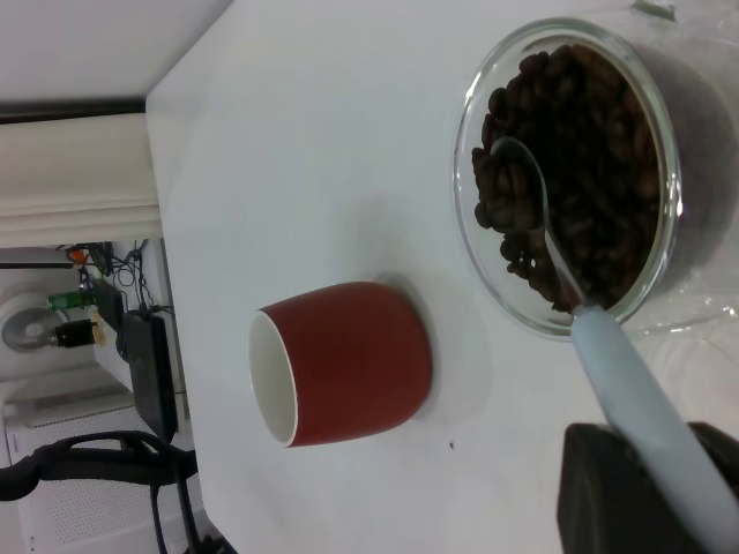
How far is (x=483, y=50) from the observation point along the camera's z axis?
12.94 inches

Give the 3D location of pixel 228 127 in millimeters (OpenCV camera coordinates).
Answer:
(-128, -148, 669)

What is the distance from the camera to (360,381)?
1.255 feet

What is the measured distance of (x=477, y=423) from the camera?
0.382m

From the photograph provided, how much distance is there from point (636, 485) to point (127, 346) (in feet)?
5.607

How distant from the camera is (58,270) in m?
2.689

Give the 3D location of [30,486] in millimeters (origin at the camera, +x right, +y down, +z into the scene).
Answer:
(-1025, 627, 2184)

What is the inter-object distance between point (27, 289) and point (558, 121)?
2.781 meters

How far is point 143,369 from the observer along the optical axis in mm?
1542

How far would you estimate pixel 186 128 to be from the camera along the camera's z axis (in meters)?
0.797

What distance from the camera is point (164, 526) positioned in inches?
107.50

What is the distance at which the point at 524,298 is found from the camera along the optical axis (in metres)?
0.232

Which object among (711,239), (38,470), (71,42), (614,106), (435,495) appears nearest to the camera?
(614,106)

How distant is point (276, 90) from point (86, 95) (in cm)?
46.4

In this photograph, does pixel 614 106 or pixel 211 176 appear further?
pixel 211 176

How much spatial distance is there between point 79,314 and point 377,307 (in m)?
2.394

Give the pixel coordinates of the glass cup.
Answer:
(485,264)

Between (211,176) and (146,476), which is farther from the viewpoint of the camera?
(146,476)

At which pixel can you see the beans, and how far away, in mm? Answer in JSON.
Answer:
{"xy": [599, 139], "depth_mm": 196}
